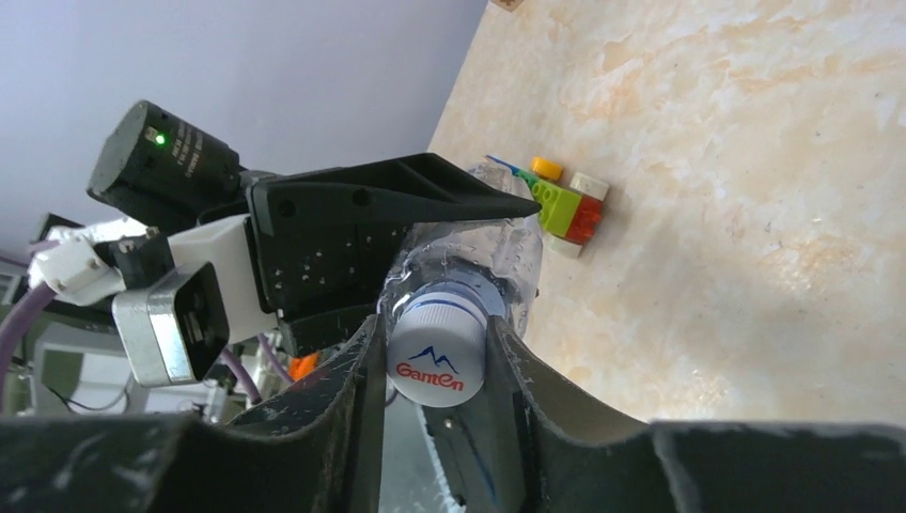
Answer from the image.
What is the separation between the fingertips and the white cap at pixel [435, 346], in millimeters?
14

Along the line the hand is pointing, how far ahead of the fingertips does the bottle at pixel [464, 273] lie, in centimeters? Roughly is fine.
2

